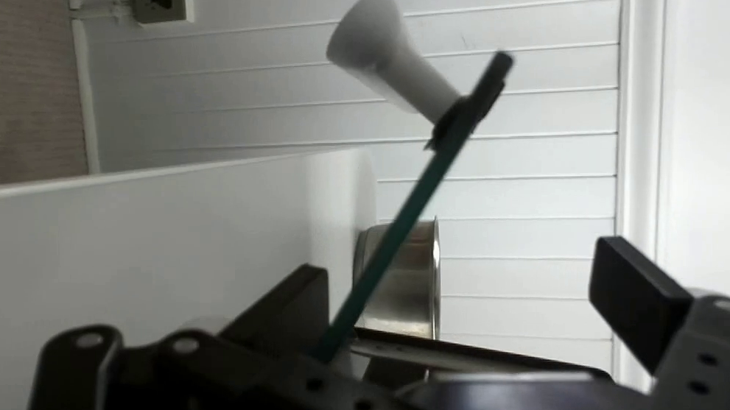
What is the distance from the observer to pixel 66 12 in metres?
1.13

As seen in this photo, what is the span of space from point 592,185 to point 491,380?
104.8cm

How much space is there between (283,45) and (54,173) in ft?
1.79

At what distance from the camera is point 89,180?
171 millimetres

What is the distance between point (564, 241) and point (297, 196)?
0.84 meters

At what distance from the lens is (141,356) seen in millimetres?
101

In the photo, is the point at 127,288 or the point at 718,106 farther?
the point at 718,106

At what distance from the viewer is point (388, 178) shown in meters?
1.11

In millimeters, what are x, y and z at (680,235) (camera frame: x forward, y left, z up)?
(1045, -593, -56)

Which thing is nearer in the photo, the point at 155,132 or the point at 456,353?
the point at 456,353

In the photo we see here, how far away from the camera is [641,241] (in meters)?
1.06

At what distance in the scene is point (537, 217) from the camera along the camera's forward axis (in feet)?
3.56

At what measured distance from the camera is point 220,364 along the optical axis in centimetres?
10.4

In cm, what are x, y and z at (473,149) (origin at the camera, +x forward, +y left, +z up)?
(107.9, -21.4, 11.0)

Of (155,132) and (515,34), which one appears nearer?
(515,34)

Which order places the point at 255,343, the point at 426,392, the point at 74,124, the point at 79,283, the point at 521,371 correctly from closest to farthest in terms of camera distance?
the point at 426,392, the point at 255,343, the point at 79,283, the point at 521,371, the point at 74,124

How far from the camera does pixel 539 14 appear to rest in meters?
1.01

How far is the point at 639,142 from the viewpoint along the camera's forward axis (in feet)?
3.35

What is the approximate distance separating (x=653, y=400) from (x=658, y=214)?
1.08m

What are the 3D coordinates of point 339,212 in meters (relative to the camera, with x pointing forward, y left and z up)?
(0.484, 0.023, -0.007)

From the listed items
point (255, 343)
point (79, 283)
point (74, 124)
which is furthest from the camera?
point (74, 124)

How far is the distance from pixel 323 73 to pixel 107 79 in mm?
488

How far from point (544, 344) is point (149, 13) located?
1068 millimetres
